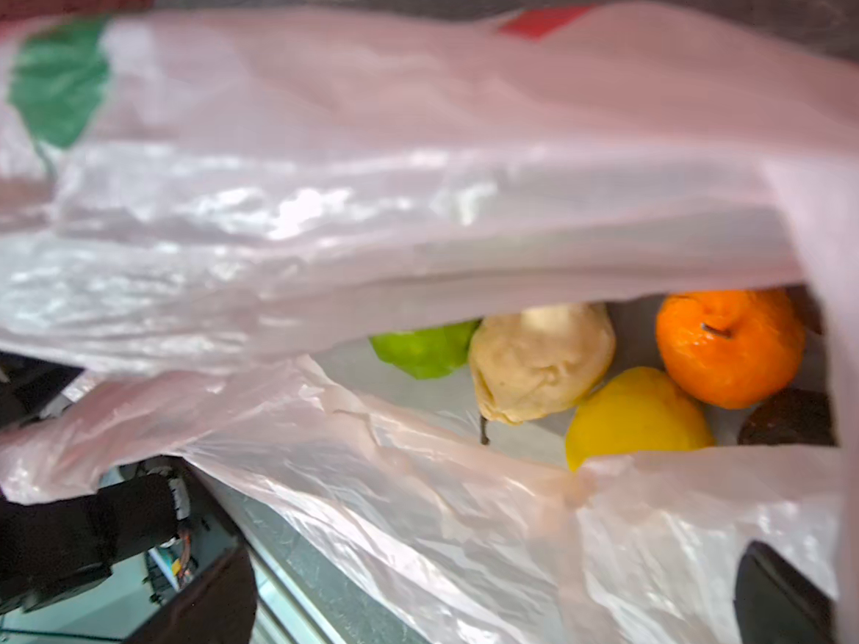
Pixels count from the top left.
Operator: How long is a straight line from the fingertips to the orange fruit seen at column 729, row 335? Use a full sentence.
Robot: Right now, the orange fruit seen at column 729, row 335 is 15 cm from the gripper tips.
